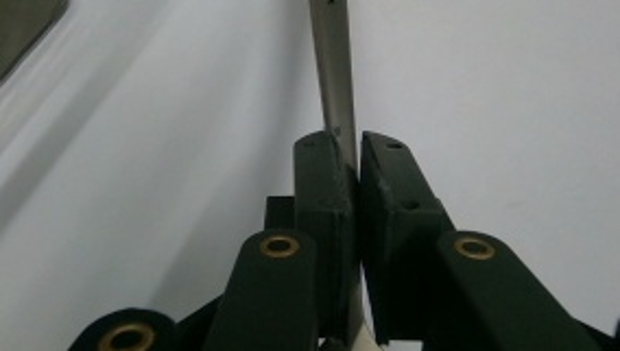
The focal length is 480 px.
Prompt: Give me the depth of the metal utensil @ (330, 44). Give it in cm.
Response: About 12.9 cm.

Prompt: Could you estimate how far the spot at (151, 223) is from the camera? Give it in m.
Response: About 0.138 m from the camera.

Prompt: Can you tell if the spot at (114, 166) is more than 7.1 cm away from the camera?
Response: yes

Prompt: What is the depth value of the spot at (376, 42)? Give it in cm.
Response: That's 16.8 cm.

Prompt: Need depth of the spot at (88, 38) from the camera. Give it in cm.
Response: That's 15.8 cm.

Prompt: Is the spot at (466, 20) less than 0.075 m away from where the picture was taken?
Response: no

